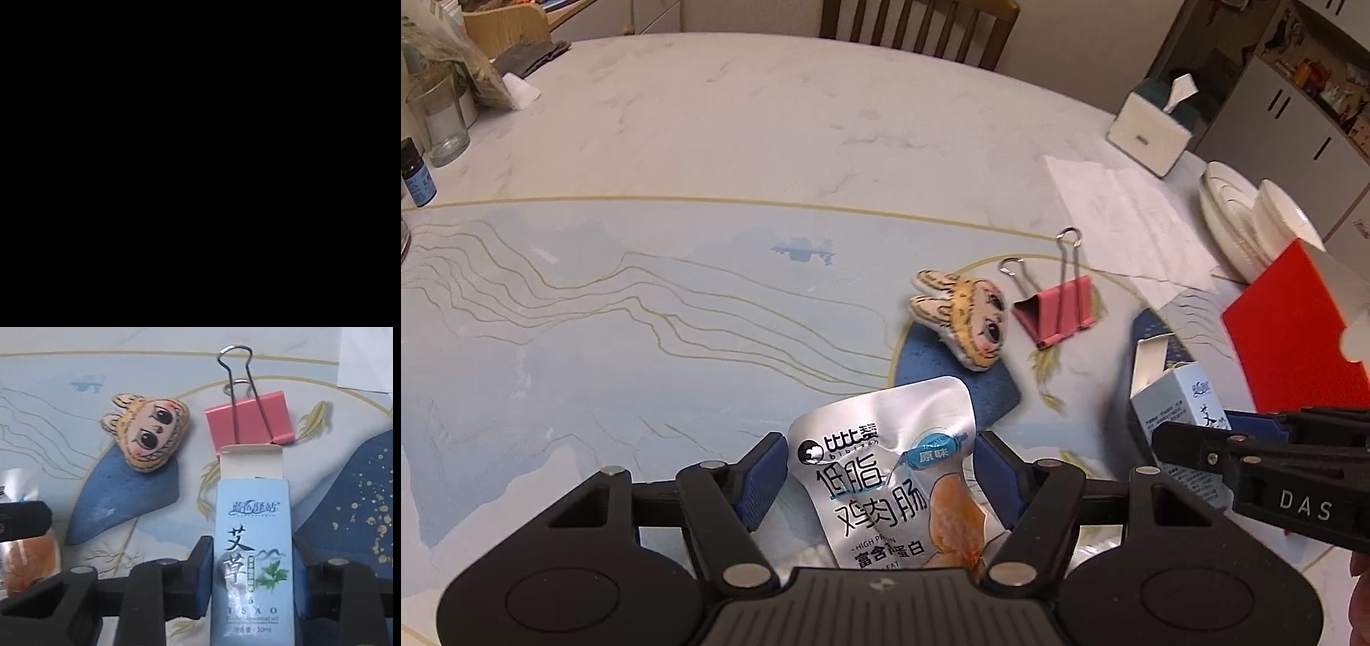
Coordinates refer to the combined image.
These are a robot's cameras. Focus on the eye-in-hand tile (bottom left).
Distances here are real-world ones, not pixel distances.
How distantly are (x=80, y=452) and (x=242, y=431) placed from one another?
0.412ft

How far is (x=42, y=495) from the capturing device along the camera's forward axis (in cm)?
27.5

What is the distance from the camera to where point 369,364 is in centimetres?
26.4

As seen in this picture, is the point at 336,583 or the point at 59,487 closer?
the point at 336,583

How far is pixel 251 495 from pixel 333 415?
0.449 ft

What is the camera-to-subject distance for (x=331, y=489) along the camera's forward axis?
0.737 ft

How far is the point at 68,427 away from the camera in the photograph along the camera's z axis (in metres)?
0.303

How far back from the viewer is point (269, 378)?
280mm

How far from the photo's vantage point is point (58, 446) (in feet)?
0.971

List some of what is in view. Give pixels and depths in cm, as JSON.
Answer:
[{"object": "pink binder clip", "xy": [251, 416], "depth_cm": 24.0}, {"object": "light blue carton", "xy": [253, 552], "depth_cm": 13.3}]

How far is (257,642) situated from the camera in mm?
117

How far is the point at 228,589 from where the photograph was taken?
0.128 m

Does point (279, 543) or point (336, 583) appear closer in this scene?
point (336, 583)

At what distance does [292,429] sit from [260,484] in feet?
0.352

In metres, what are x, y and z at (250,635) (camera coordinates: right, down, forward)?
(0.016, 0.048, 0.118)

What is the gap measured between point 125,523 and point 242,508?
0.123m

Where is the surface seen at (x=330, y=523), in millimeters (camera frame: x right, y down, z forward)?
(77, 22, 214)

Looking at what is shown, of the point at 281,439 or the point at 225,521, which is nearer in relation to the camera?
the point at 225,521
